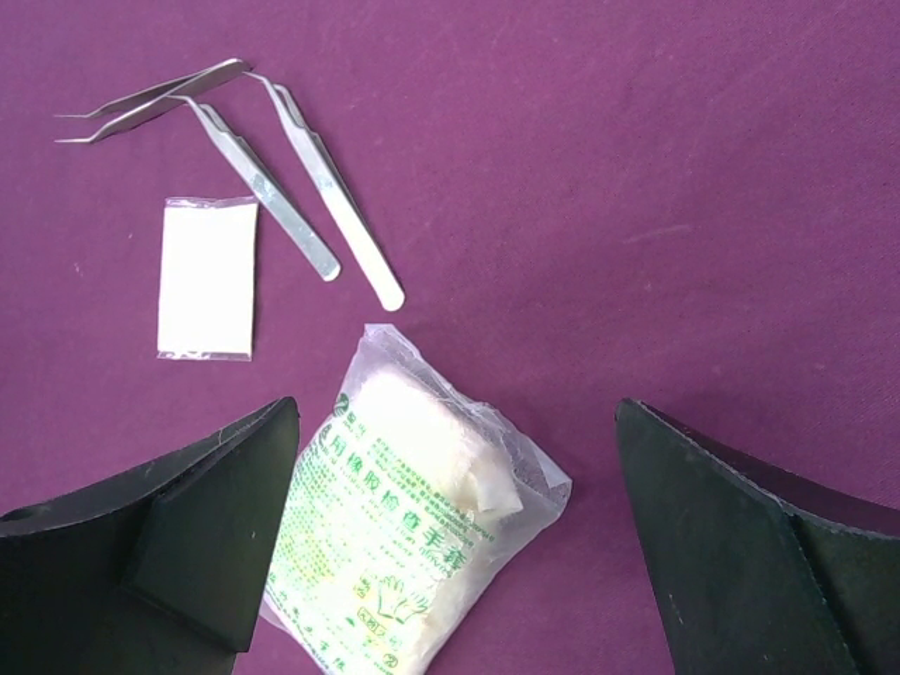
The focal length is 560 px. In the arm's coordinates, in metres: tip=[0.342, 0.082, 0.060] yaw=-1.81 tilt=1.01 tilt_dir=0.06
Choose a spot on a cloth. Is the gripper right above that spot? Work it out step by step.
Cloth: at (620, 200)
Spot straight below the gripper: (513, 406)
Gap right in the image ~ 0.038 m
Gap up in the image ~ 0.066 m
Image right, in the arm's axes = (cos(yaw), sin(yaw)) = (cos(-1.81), sin(-1.81)) = (-0.237, -0.972)
Image up, in the arm's axes = (-sin(yaw), cos(yaw)) = (0.972, -0.237)
Move = gap right * image right + gap up * image up = 0.038 * (-0.237, -0.972) + 0.066 * (0.972, -0.237) = (0.055, -0.053) m
Goal = tip + move = (0.342, 0.082) + (0.055, -0.053) = (0.397, 0.029) m
Distance to move = sqrt(0.055**2 + (-0.053)**2) = 0.076 m
Lined up (within 0.02 m)? 0.076 >= 0.02, so no
